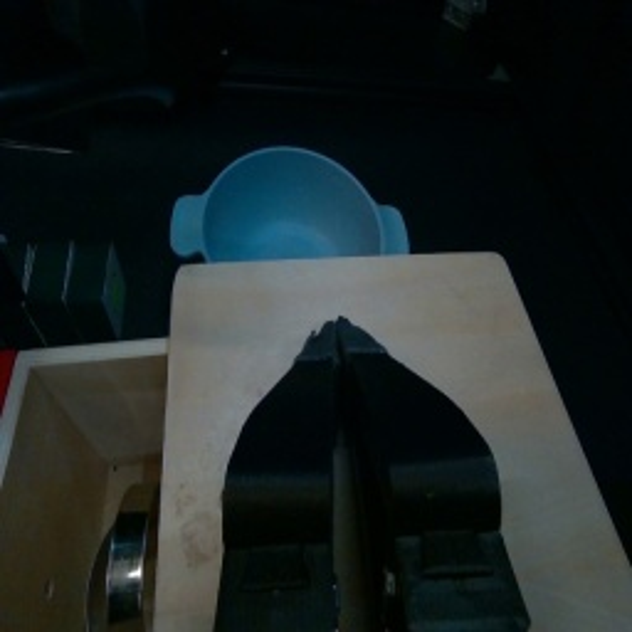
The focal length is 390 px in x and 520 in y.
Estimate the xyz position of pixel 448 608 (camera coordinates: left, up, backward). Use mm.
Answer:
(-22, -36, -63)

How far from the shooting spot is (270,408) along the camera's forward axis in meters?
0.09

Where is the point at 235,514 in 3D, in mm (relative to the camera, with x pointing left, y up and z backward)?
(14, -27, -70)

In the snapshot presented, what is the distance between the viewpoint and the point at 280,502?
0.231ft

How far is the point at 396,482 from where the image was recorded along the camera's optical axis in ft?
0.23

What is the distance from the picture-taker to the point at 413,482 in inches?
2.79

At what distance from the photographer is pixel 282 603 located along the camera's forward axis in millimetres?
64

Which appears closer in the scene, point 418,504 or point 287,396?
point 418,504

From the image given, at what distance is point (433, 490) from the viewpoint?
0.231 feet

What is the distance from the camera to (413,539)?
7.0 centimetres

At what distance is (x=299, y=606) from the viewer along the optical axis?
6.4 centimetres

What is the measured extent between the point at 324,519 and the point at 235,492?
0.055 feet

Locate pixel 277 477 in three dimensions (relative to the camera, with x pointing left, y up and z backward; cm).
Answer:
(0.7, -2.2, -7.2)

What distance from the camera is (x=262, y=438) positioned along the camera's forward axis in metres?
0.08
